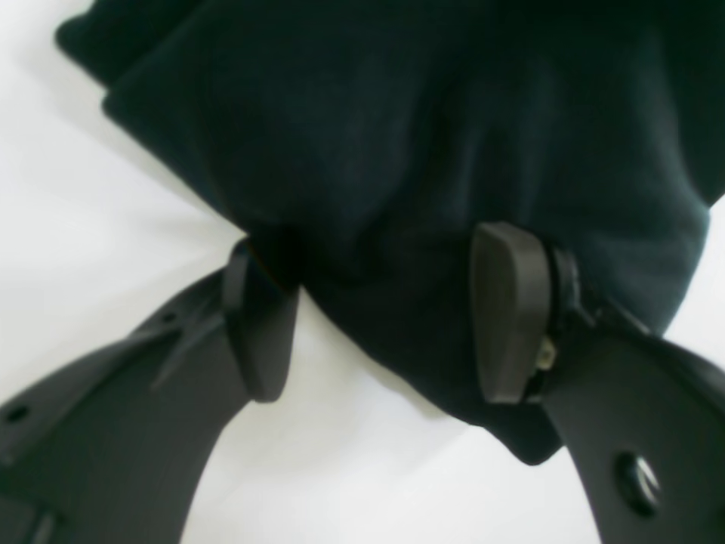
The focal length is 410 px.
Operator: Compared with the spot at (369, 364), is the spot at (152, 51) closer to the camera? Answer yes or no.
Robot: yes
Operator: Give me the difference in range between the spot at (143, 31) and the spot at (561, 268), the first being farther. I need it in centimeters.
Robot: 2.7 centimeters more distance.
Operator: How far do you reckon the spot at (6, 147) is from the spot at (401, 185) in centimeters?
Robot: Somewhere around 9.5 centimeters.
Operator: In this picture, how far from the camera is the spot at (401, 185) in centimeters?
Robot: That's 11.0 centimeters.
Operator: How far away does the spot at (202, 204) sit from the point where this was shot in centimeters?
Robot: Looks like 11.6 centimeters.
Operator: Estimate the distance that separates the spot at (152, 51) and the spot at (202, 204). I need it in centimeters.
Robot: roughly 3.9 centimeters
